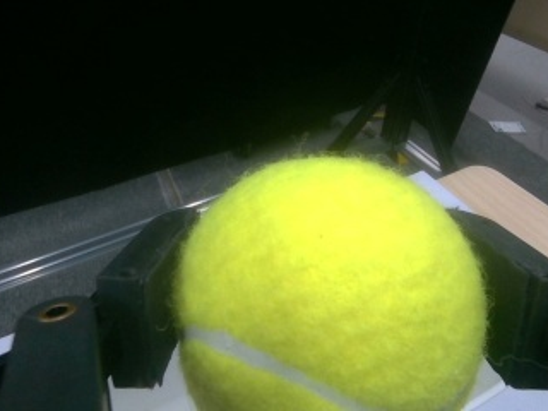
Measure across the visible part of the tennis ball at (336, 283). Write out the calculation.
Physical size: about 5.9 cm
Endpoints: (175, 285), (480, 282)
Apparent size = sqrt((480 - 175)^2 + (285 - 282)^2) = 305 px
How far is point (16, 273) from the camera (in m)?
1.076
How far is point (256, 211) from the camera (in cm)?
6.8
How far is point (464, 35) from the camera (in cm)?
107.7
